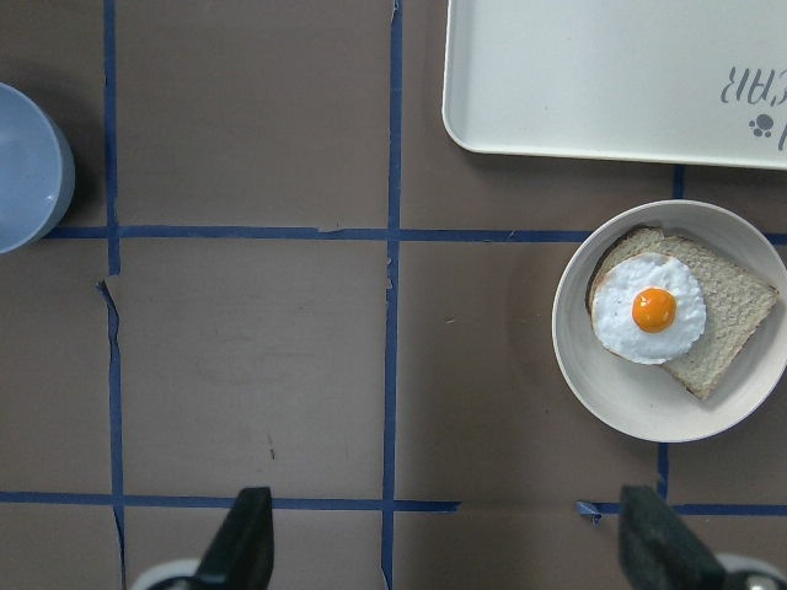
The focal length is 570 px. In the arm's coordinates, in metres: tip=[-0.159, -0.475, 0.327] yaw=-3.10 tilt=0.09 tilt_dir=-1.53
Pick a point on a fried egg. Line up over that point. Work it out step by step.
Fried egg: at (648, 304)
Going straight down, the gripper lands at: (414, 352)
Gap right in the image: about 0.186 m
Gap up in the image: about 0.039 m
Image right, in the arm's axes = (cos(yaw), sin(yaw)) = (cos(-3.10), sin(-3.10)) = (-0.999, -0.042)
Image up, in the arm's axes = (-sin(yaw), cos(yaw)) = (0.042, -0.999)
Move = gap right * image right + gap up * image up = 0.186 * (-0.999, -0.042) + 0.039 * (0.042, -0.999) = (-0.184, -0.047) m
New position = tip + move = (-0.159, -0.475) + (-0.184, -0.047) = (-0.343, -0.522) m
Length of the move = sqrt((-0.184)^2 + (-0.047)^2) = 0.190 m
Already lined up (within 0.02 m)? 0.190 >= 0.02, so no
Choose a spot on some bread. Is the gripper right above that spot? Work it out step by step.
Bread: at (739, 300)
Going straight down, the gripper lands at: (414, 352)
Gap right in the image: about 0.265 m
Gap up in the image: about 0.040 m
Image right, in the arm's axes = (cos(yaw), sin(yaw)) = (cos(-3.10), sin(-3.10)) = (-0.999, -0.042)
Image up, in the arm's axes = (-sin(yaw), cos(yaw)) = (0.042, -0.999)
Move = gap right * image right + gap up * image up = 0.265 * (-0.999, -0.042) + 0.040 * (0.042, -0.999) = (-0.263, -0.051) m
New position = tip + move = (-0.159, -0.475) + (-0.263, -0.051) = (-0.422, -0.526) m
Length of the move = sqrt((-0.263)^2 + (-0.051)^2) = 0.268 m
Lined up (within 0.02 m)? 0.268 >= 0.02, so no
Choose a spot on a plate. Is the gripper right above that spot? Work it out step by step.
Plate: at (637, 398)
Going straight down, the gripper lands at: (414, 352)
Gap right in the image: about 0.190 m
Gap up in the image: about -0.043 m
Image right, in the arm's axes = (cos(yaw), sin(yaw)) = (cos(-3.10), sin(-3.10)) = (-0.999, -0.042)
Image up, in the arm's axes = (-sin(yaw), cos(yaw)) = (0.042, -0.999)
Move = gap right * image right + gap up * image up = 0.190 * (-0.999, -0.042) + (-0.043) * (0.042, -0.999) = (-0.192, 0.035) m
New position = tip + move = (-0.159, -0.475) + (-0.192, 0.035) = (-0.351, -0.440) m
Length of the move = sqrt((-0.192)^2 + 0.035^2) = 0.195 m
Lined up (within 0.02 m)? 0.195 >= 0.02, so no
